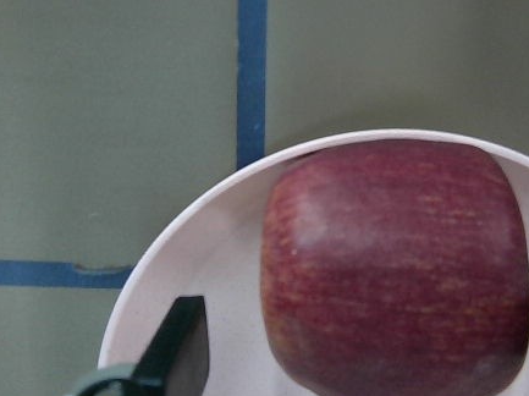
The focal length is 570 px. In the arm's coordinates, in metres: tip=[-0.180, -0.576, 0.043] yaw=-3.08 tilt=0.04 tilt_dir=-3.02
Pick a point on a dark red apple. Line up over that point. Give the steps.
Dark red apple: at (395, 273)
Going straight down, the gripper lands at: (377, 311)
Error right in the picture: about 0.001 m
Error up in the picture: about 0.023 m
Picture right, in the arm's axes = (cos(yaw), sin(yaw)) = (cos(-3.08), sin(-3.08)) = (-0.998, -0.062)
Picture up, in the arm's axes = (-sin(yaw), cos(yaw)) = (0.062, -0.998)
Move = error right * picture right + error up * picture up = 0.001 * (-0.998, -0.062) + 0.023 * (0.062, -0.998) = (0.000, -0.023) m
Goal = tip + move = (-0.180, -0.576) + (0.000, -0.023) = (-0.180, -0.599) m
Length of the move = sqrt(0.000^2 + (-0.023)^2) = 0.023 m
Already lined up (within 0.02 m)? 0.023 >= 0.02, so no
